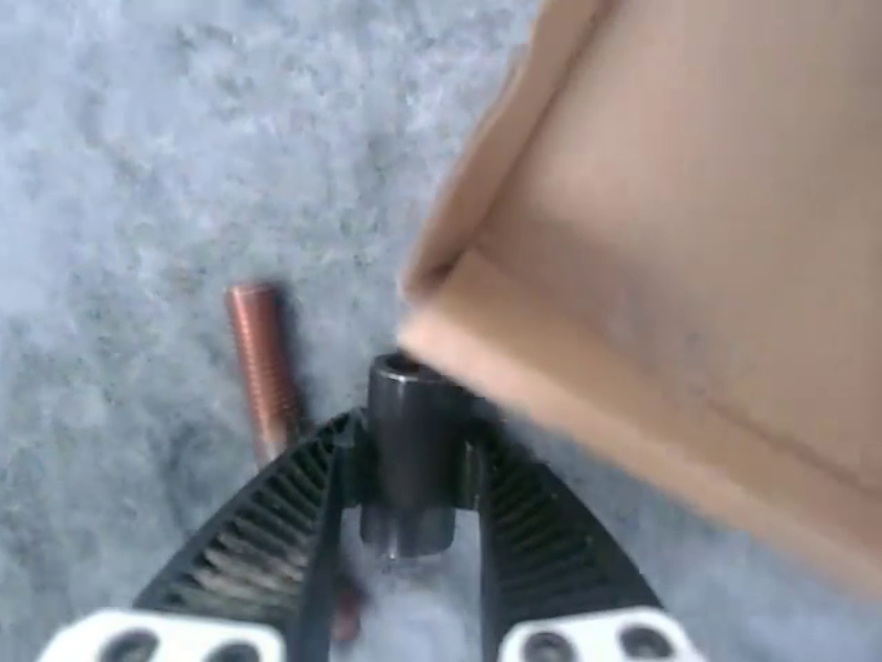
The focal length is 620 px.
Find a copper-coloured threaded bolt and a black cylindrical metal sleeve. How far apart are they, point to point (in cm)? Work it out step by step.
Copper-coloured threaded bolt: at (263, 364), depth ≈ 13.0 cm
Black cylindrical metal sleeve: at (411, 462), depth ≈ 11.3 cm
Gap across the image ≈ 3.5 cm
Depth gap = 13.0 − 11.3 = 1.7 cm
Straight-line distance = √(gap across the image² + depth gap²) = √(3.5² + 1.7²) = 3.9 cm
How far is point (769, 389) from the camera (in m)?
0.124
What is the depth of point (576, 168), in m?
0.120
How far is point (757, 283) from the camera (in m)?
0.121
